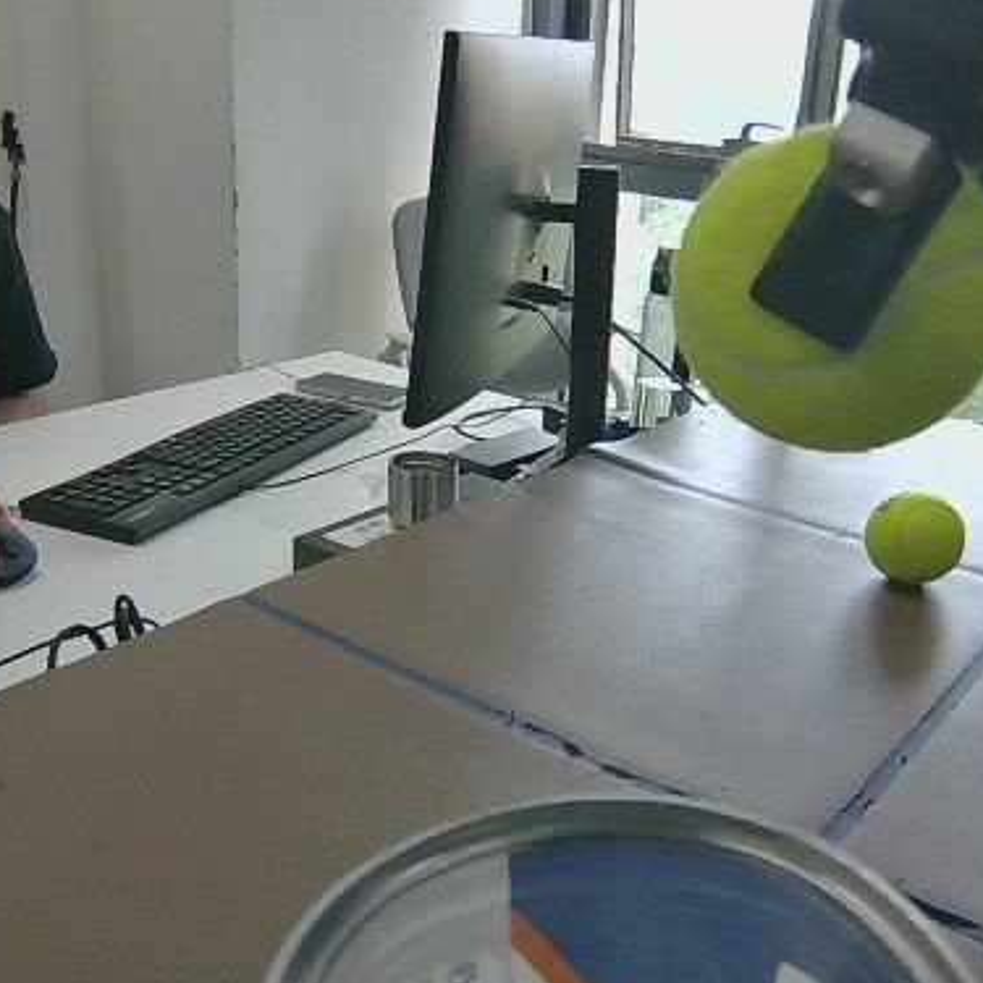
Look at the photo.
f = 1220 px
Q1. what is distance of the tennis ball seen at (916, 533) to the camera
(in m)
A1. 0.843 metres

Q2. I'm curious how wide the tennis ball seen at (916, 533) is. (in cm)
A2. 6.4 centimetres

